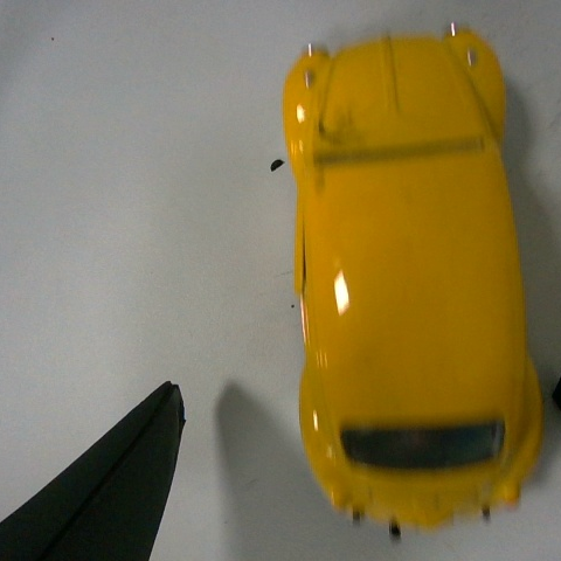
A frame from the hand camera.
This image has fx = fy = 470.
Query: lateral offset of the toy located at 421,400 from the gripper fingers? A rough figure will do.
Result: 1 centimeter right
